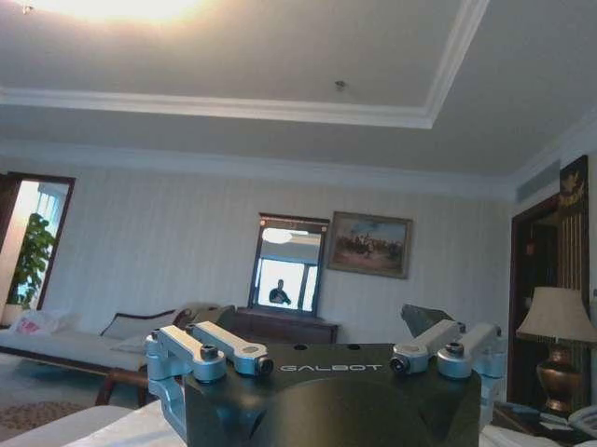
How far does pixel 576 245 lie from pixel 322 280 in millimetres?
2119

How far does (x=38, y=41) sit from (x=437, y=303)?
3944 mm

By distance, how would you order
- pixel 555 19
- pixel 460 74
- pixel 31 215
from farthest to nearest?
1. pixel 31 215
2. pixel 460 74
3. pixel 555 19

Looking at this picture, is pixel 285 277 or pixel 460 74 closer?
pixel 460 74

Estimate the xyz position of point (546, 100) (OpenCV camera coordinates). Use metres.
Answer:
(1.599, -0.827, 2.360)

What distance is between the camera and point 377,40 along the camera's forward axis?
220.9 cm

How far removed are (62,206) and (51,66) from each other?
6.641 feet

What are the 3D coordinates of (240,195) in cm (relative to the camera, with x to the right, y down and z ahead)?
(-65.0, -35.8, 404.9)

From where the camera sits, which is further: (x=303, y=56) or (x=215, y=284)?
(x=215, y=284)

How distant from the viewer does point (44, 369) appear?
366.8cm

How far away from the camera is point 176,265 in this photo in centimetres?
397.8

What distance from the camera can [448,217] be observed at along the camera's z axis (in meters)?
3.706

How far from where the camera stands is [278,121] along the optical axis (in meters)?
3.145

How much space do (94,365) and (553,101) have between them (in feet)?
13.164

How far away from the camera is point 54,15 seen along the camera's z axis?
2.375 meters

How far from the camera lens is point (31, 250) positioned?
5.084m

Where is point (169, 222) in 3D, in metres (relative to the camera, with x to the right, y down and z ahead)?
(-1.450, -0.062, 4.098)

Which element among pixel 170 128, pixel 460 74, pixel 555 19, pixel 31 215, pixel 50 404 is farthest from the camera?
pixel 31 215

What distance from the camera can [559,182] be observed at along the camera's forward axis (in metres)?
2.821

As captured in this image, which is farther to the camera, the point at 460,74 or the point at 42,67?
the point at 42,67

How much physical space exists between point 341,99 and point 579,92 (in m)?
1.545

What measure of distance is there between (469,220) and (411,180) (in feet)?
2.295

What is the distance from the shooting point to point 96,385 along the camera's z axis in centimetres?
338.6
